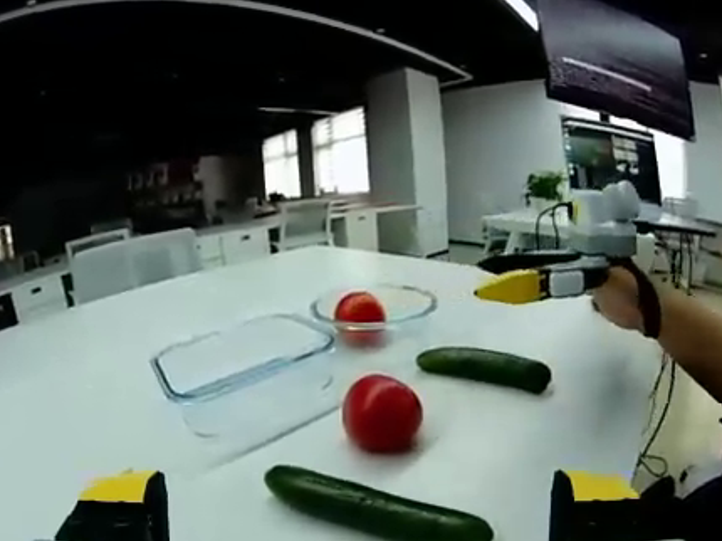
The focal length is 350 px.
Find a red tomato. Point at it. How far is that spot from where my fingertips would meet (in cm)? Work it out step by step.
Where the fingertips would meet: at (350, 436), depth ≈ 12.4 cm
Red tomato: at (381, 409), depth ≈ 27.2 cm
Forward = object depth - fingertip depth = 27.2 - 12.4 = 14.8 cm
Right of the fingertips ≈ 2.2 cm
Down from the fingertips ≈ 3.6 cm
Total distance = √(forward² + right² + down²) = √(14.8² + 2.2² + 3.6²) = 15.4 cm
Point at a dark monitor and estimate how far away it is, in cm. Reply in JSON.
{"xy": [617, 64], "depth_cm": 56.1}
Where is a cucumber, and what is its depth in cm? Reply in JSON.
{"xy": [348, 504], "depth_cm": 20.2}
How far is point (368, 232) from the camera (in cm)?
329.5
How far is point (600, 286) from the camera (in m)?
0.28
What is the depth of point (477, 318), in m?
0.56
